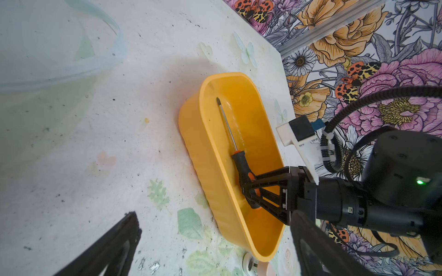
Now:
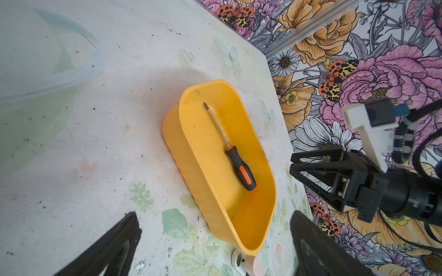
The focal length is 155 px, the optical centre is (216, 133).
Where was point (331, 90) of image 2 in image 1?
[349, 93]
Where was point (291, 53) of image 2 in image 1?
[308, 52]
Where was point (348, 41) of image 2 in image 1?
[371, 42]
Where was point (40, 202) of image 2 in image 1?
[58, 195]
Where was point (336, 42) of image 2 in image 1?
[357, 43]
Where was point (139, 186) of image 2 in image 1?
[156, 183]
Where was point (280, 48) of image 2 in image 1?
[297, 47]
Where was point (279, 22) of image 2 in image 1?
[298, 19]
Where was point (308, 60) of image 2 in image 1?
[325, 61]
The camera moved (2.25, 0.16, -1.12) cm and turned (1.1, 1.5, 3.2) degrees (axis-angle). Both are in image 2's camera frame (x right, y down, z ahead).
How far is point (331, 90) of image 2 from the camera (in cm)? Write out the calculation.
Match in image 1: (349, 93)
Lens distortion: small
Corrected for the turn = (349, 93) rotated by (-1.1, -1.5, -3.2) degrees = (339, 90)
Disparity in x = 339 - 331 = 8 px, too small to triangulate
Depth ≈ 65.4 cm
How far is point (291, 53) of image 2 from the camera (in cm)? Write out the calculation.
Match in image 1: (308, 52)
Lens distortion: small, but non-square pixels can throw off triangulation
Depth ≈ 74.4 cm
